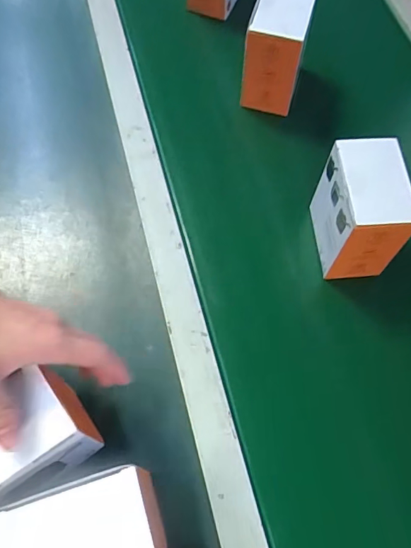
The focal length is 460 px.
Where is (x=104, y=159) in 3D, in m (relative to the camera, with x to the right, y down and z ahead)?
(-0.122, -0.138, 0.567)

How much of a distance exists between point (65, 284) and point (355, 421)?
0.40 metres

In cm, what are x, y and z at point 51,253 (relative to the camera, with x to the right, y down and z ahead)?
(-16.9, -2.3, 51.3)

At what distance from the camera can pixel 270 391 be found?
57.8cm

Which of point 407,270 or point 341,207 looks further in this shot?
point 407,270

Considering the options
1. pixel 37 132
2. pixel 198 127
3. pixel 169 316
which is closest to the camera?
pixel 169 316

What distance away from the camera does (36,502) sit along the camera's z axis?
12.10 inches

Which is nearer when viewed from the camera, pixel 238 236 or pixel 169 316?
pixel 169 316

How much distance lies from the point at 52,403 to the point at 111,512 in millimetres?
86

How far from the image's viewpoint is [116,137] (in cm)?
57.8

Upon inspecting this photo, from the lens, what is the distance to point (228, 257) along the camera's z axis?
545 millimetres

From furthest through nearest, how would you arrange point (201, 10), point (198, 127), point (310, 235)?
point (198, 127) → point (201, 10) → point (310, 235)

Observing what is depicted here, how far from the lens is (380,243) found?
0.44m

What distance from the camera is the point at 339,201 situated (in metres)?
0.44

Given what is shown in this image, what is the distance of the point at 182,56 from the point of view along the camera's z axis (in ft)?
2.49

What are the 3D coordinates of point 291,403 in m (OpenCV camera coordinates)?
(0.109, 0.164, 0.584)

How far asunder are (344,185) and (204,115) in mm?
382

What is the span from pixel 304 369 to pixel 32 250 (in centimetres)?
35.2

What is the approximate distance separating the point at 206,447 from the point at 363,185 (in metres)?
0.28

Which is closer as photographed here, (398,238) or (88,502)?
(88,502)

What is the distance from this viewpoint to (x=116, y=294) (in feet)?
1.61

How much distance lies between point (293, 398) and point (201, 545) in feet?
0.77

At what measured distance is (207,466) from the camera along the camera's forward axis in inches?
16.50
